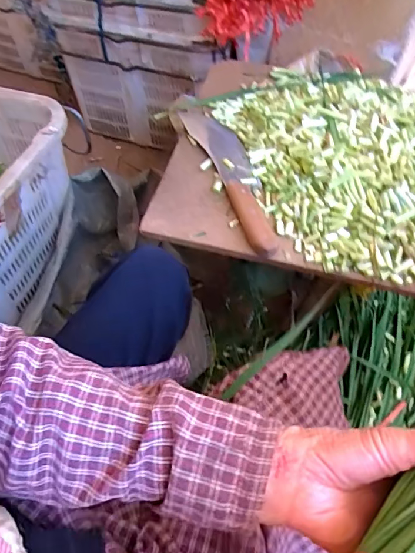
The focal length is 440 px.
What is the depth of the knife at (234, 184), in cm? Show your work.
Edge pixels: (191, 105), (275, 253)
Actual span across the line of sight ≈ 25.4 cm
Apparent span = √((275 − 191)² + (253 − 105)²) = 170 px
Distance = focal length × actual span / apparent span = 440 × 25.4 / 170 = 65.7 cm
